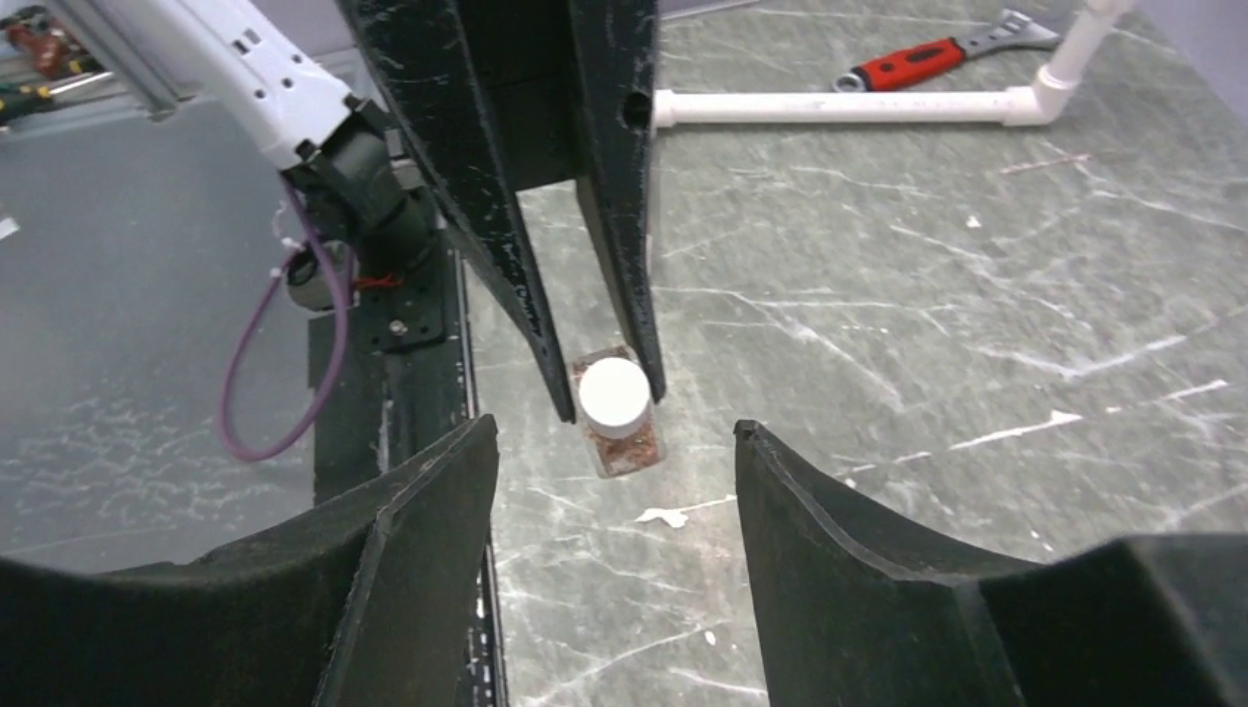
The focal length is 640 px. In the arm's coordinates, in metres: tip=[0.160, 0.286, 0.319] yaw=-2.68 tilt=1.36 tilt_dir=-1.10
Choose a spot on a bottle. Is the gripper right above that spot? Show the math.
Bottle: at (620, 430)
Where the gripper would land: (610, 430)
Error right in the picture: about 0.003 m
Error up in the picture: about -0.001 m
Picture right, in the arm's axes = (cos(yaw), sin(yaw)) = (cos(-2.68), sin(-2.68)) = (-0.895, -0.445)
Picture up, in the arm's axes = (-sin(yaw), cos(yaw)) = (0.445, -0.895)
Move = error right * picture right + error up * picture up = 0.003 * (-0.895, -0.445) + (-0.001) * (0.445, -0.895) = (-0.003, 0.000) m
New position = tip + move = (0.160, 0.286) + (-0.003, 0.000) = (0.157, 0.286) m
Length of the move = sqrt((-0.003)^2 + 0.000^2) = 0.003 m
Lined up (within 0.02 m)? 0.003 < 0.02, so yes
